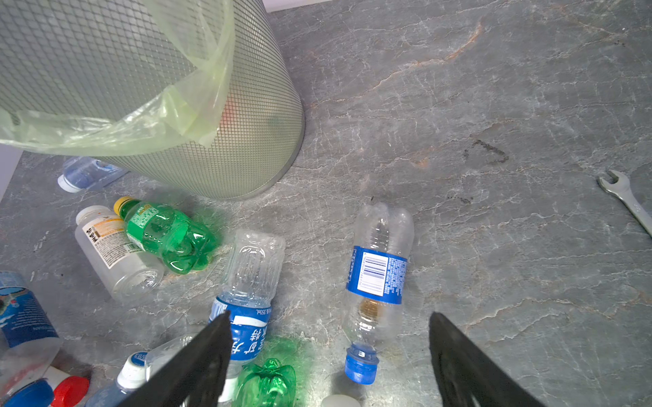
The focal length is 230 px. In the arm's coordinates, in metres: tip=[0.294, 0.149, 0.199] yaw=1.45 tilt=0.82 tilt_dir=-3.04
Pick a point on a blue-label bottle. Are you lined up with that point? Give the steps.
Blue-label bottle: at (375, 278)
Going straight down, the gripper lands at: (358, 299)
Gap right in the image ≈ 0.017 m
Gap up in the image ≈ 0.017 m
Image right, in the arm's axes = (cos(yaw), sin(yaw)) = (cos(1.45), sin(1.45)) = (0.121, 0.993)
Image up, in the arm's axes = (-sin(yaw), cos(yaw)) = (-0.993, 0.121)
Move = gap right × image right + gap up × image up = 0.017 × (0.121, 0.993) + 0.017 × (-0.993, 0.121) = (-0.015, 0.019) m
Target = tip + move = (0.294, 0.149) + (-0.015, 0.019) = (0.279, 0.168) m
Distance to move = √((-0.015)² + 0.019²) = 0.024 m
Lined up (within 0.02 m)? 0.024 ≥ 0.02, so no
